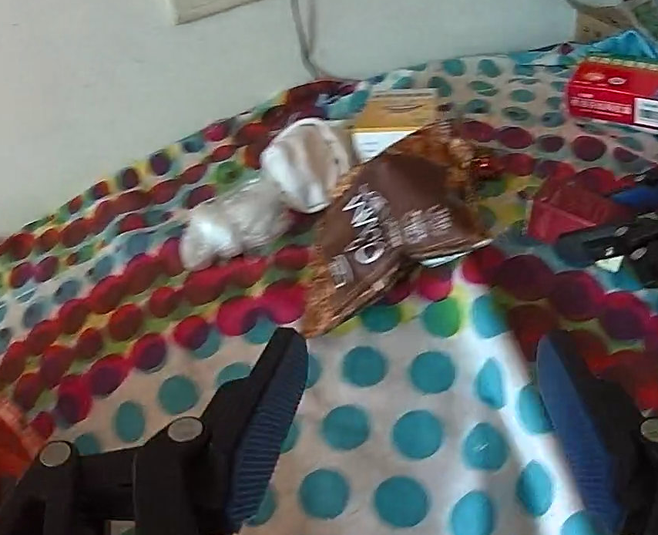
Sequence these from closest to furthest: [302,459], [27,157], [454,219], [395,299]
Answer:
[454,219]
[302,459]
[395,299]
[27,157]

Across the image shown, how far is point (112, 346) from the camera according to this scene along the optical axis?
275 mm

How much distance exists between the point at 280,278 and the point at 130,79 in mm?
213

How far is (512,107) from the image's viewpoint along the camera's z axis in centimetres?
36.5

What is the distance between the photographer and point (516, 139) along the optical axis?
335 mm

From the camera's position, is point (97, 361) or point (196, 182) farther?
point (196, 182)

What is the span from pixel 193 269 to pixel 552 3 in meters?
0.449

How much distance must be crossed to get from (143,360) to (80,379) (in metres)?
0.047

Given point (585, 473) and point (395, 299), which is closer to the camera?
point (585, 473)

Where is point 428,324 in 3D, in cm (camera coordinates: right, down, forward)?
(5.1, 3.0, 24.4)

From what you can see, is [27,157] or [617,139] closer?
[617,139]

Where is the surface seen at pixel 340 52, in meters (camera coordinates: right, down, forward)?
(0.006, -0.189, 0.389)

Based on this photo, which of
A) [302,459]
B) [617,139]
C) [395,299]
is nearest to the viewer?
[302,459]

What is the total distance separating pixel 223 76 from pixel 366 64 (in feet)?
0.434

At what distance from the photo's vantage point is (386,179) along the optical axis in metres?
0.212

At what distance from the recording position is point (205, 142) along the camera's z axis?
1.288 ft

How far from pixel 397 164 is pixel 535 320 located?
0.109 m

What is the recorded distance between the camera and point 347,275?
225 mm

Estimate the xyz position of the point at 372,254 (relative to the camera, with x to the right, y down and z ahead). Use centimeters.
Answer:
(2.0, -0.6, 21.7)

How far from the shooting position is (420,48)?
0.409 m

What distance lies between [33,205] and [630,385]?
469mm

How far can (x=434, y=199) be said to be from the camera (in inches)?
7.69

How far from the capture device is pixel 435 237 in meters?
0.189
